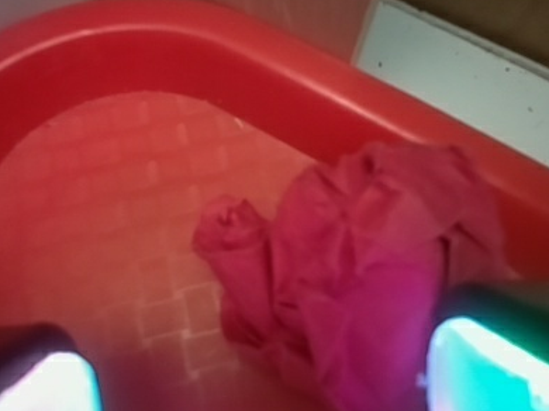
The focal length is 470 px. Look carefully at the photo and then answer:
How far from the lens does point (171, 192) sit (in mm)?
107

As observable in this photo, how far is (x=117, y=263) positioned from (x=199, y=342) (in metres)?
0.025

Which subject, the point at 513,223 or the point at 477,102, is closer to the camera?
the point at 513,223

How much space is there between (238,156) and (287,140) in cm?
1.2

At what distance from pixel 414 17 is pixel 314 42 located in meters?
0.047

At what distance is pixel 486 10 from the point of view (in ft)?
0.400

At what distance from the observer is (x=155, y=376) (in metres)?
0.095

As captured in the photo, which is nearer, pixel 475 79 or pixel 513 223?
pixel 513 223

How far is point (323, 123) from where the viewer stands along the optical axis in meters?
0.103

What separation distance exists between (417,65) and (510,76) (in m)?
0.026

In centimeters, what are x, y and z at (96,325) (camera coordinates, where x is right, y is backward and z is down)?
(-3.8, -9.7, 2.5)

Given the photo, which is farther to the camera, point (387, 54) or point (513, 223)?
point (387, 54)

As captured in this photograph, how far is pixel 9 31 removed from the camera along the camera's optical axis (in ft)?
0.340

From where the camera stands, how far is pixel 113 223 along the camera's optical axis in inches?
4.11

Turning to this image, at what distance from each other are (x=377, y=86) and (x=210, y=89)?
0.040m

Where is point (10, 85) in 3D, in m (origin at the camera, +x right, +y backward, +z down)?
(-0.061, -0.103, -0.028)

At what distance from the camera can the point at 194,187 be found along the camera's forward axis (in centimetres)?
10.8

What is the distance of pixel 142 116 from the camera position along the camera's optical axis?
0.372 ft

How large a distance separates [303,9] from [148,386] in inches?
3.29

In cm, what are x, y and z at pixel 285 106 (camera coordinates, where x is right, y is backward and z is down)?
(0.2, -10.5, -2.2)

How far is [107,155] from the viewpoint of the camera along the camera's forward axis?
11.0 centimetres
